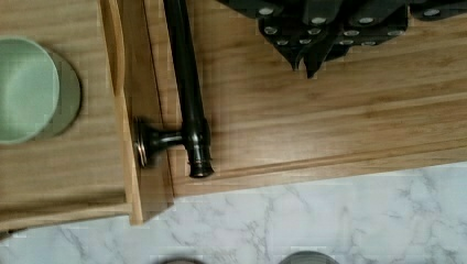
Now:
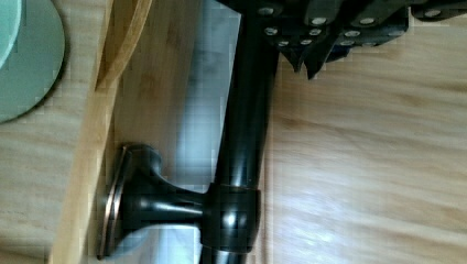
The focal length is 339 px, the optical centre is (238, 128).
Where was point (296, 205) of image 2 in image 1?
hidden
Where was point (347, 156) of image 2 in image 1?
hidden
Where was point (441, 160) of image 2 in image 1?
[232, 86]
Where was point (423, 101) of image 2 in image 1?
[215, 58]
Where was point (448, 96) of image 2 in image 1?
[227, 50]
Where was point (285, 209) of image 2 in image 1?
hidden
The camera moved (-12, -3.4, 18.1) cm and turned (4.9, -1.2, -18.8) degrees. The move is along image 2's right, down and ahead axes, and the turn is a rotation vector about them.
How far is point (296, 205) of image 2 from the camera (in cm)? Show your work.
Match in image 1: hidden, so can't triangulate
Estimated depth: about 23.6 cm
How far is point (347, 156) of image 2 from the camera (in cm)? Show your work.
Match in image 1: hidden, so can't triangulate
Estimated depth: about 23.5 cm
